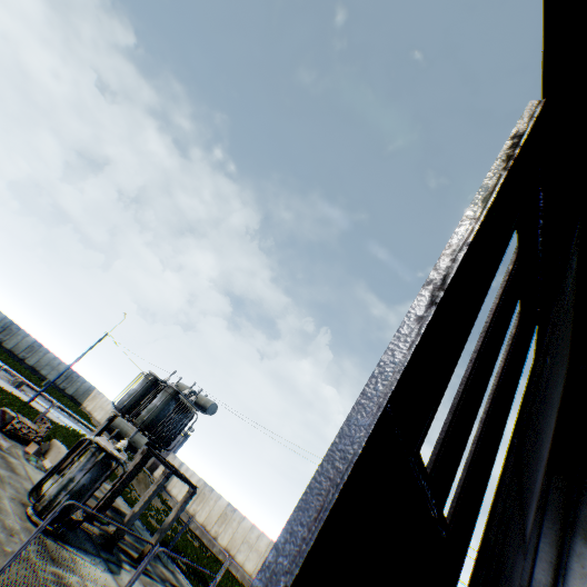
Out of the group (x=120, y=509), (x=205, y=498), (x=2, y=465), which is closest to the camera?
(x=2, y=465)

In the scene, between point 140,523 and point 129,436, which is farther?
point 140,523

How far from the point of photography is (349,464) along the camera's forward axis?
238 cm

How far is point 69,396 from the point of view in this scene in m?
56.4

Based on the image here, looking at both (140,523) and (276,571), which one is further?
(140,523)

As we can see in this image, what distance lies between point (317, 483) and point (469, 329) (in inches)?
104

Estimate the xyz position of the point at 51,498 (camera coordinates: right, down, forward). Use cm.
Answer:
(-859, 732, 1375)

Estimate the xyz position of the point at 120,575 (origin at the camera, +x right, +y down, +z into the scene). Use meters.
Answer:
(-6.56, 10.80, 14.73)

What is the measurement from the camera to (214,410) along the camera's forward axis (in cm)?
2320

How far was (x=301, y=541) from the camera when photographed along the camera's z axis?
2171mm

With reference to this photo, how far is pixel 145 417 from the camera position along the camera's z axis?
809 inches

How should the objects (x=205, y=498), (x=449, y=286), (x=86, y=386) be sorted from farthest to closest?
(x=86, y=386) > (x=205, y=498) > (x=449, y=286)

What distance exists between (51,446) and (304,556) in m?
24.9

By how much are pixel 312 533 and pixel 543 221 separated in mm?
6806

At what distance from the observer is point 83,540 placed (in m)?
15.1

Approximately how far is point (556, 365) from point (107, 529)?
20662 mm

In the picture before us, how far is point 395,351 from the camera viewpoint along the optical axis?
2.86m

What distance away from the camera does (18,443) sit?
65.5ft

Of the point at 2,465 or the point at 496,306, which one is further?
the point at 2,465

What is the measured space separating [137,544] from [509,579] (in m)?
20.3

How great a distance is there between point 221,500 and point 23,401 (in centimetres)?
1968

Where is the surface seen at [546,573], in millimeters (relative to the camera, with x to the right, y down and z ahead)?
(6133, 6708, 8565)

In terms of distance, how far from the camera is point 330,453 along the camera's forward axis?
2484mm
